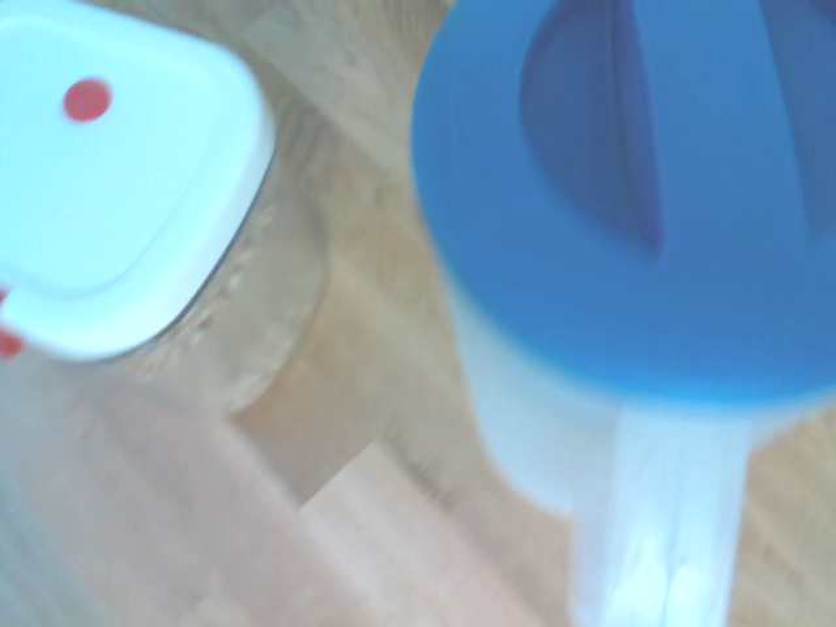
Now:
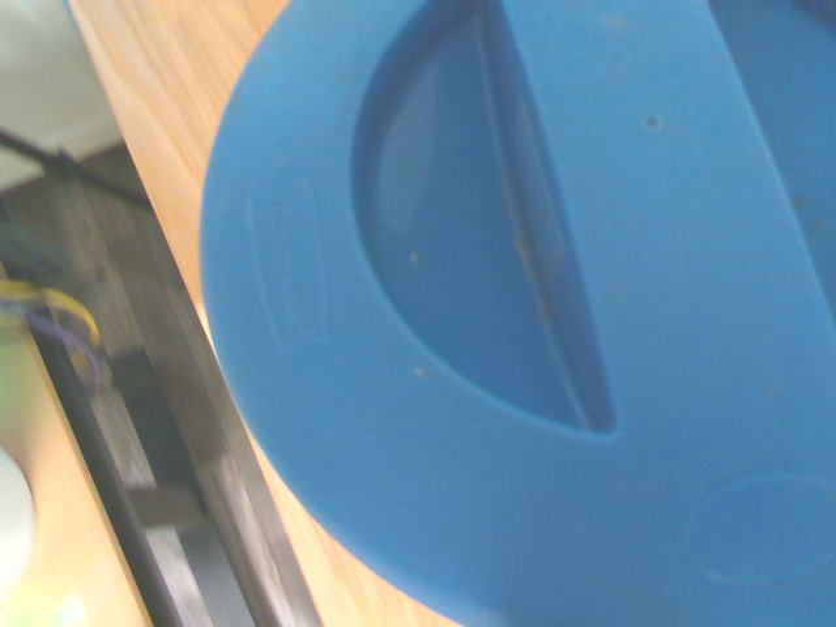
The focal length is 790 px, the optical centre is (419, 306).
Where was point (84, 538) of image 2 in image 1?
out of view
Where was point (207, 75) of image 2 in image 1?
out of view
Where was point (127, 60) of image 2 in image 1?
out of view
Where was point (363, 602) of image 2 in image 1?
out of view
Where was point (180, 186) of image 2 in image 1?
out of view
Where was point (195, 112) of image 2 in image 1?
out of view
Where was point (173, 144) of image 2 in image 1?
out of view
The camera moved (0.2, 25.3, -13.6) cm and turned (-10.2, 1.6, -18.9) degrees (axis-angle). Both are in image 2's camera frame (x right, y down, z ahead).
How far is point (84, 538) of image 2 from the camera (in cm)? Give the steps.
Match in image 1: out of view, so can't triangulate
Depth by eye ≈ 58.9 cm
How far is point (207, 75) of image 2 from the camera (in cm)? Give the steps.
Match in image 1: out of view, so can't triangulate
Depth by eye ≈ 48.5 cm
